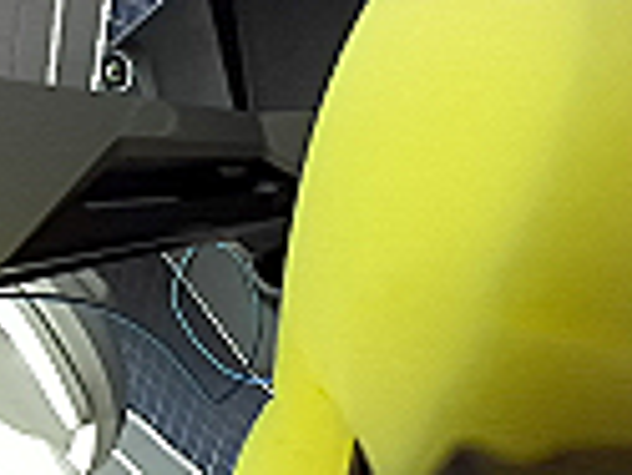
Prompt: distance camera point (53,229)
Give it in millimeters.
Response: The depth is 180 millimeters.

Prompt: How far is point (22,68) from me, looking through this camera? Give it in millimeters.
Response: Roughly 1081 millimeters.

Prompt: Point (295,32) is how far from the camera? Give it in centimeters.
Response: I'd estimate 51.9 centimeters.

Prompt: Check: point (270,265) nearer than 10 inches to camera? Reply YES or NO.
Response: NO.

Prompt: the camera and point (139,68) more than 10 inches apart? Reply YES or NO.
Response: YES.

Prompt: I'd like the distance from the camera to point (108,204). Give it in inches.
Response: Its depth is about 8.4 inches.

